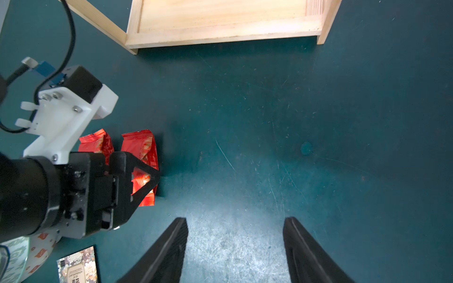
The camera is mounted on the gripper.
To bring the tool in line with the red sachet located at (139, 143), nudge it left.
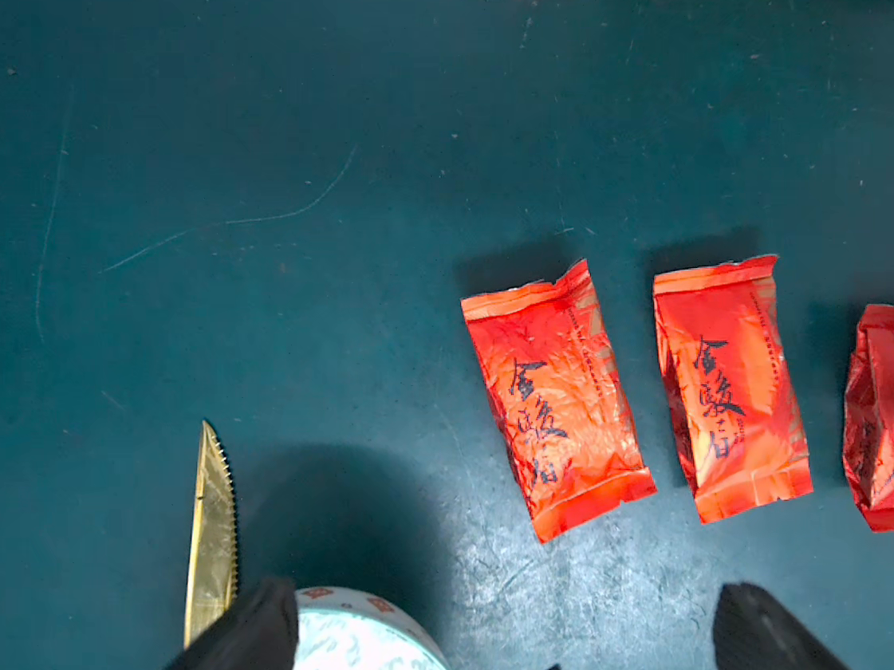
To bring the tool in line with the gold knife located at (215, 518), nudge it left.
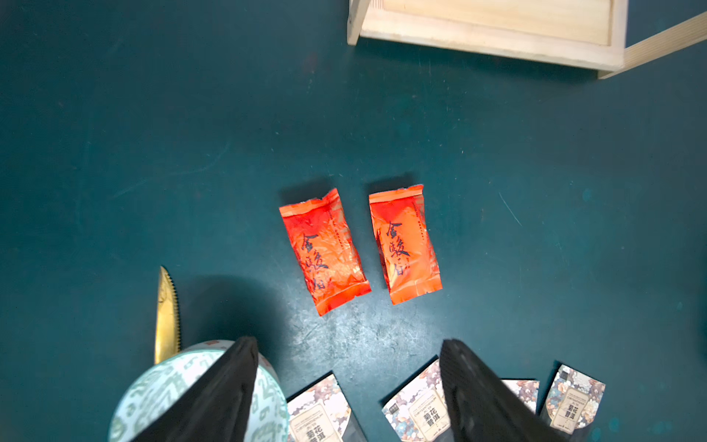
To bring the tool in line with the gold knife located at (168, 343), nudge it left.
